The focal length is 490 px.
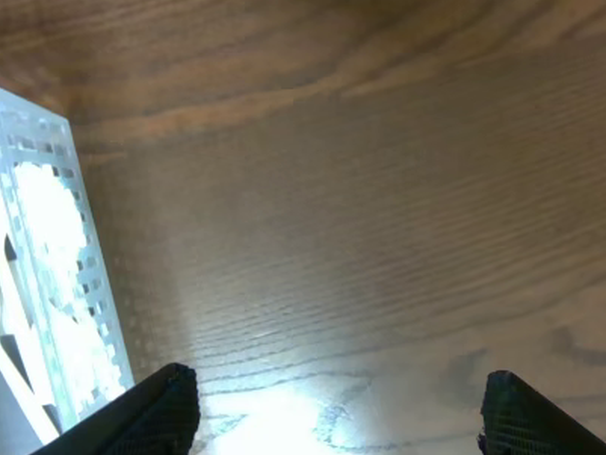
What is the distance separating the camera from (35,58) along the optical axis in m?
0.314

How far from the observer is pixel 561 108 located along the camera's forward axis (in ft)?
0.993

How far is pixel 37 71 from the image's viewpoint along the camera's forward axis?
1.033ft

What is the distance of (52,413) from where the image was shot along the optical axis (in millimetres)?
326

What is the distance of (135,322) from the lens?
323mm

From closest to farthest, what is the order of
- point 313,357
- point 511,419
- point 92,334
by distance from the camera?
1. point 511,419
2. point 92,334
3. point 313,357

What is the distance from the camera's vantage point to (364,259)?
0.315m

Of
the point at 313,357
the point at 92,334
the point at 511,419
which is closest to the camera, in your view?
the point at 511,419

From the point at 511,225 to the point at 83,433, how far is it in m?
0.293

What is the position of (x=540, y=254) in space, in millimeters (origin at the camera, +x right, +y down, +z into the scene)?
(155, 18, 310)

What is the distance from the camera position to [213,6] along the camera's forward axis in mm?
308

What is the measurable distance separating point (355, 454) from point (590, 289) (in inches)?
7.46

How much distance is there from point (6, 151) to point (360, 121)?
190 millimetres

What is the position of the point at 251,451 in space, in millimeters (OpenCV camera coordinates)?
(-33, 148, 326)

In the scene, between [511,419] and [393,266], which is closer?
[511,419]

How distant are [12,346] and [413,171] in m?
0.277

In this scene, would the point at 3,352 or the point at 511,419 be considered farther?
the point at 3,352

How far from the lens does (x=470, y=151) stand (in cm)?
30.7

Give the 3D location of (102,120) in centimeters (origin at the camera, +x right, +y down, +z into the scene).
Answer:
(-12.5, -6.7, 31.5)

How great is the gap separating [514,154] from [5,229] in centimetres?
32.2

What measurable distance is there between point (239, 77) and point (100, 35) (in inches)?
3.53

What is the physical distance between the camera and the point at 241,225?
31.6 cm
